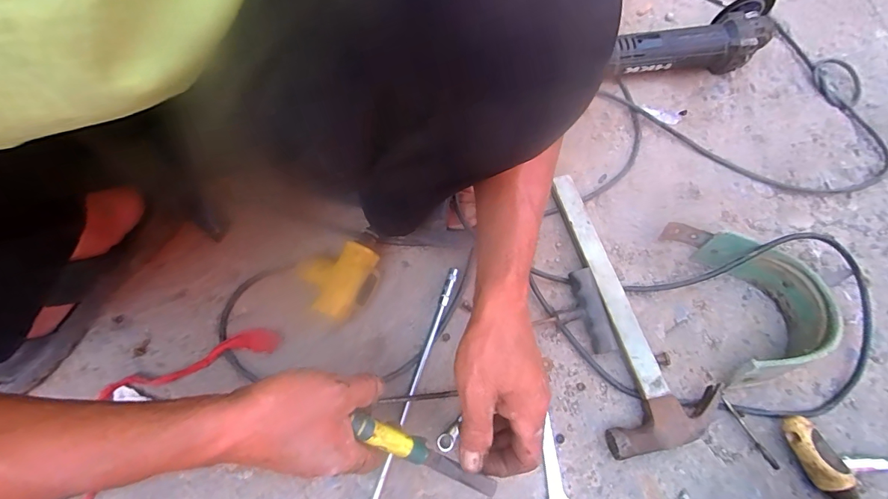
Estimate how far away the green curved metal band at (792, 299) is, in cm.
47.2
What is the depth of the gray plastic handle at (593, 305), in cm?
48.0
